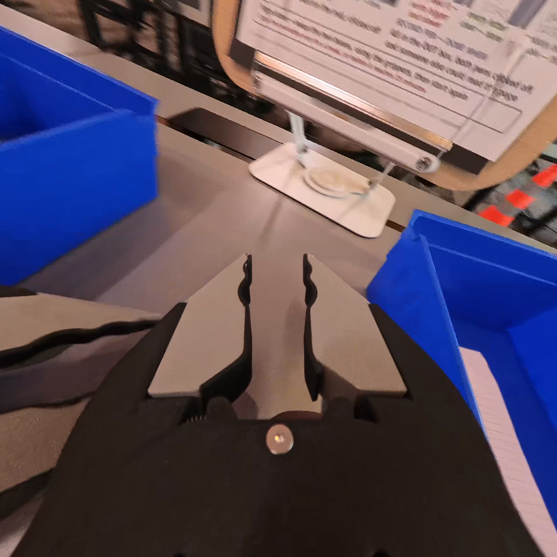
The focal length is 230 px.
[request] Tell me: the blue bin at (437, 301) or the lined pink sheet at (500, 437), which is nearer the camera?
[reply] The blue bin
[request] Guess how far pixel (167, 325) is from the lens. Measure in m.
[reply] 0.083m
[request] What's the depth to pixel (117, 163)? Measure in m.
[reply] 0.209m
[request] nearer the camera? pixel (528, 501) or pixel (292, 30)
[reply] Pixel (528, 501)
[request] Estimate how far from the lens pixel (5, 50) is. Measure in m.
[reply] 0.244m
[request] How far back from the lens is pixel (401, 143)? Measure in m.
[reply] 0.225m
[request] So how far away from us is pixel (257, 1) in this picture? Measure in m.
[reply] 0.225m
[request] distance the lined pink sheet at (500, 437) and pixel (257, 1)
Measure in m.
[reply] 0.459m
